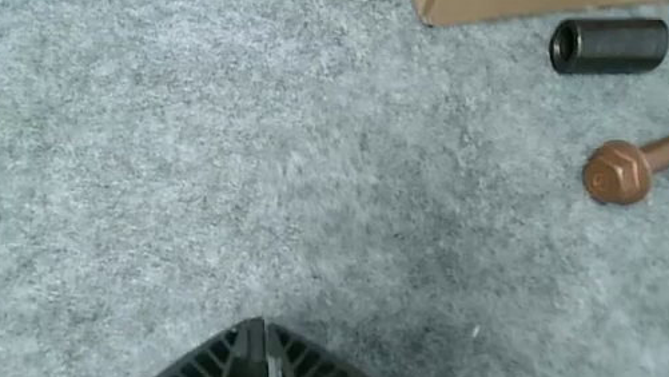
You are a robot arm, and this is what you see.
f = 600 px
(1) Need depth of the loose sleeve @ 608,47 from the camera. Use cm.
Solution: 20.4 centimetres
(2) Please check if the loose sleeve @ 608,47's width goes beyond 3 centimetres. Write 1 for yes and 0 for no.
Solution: 0
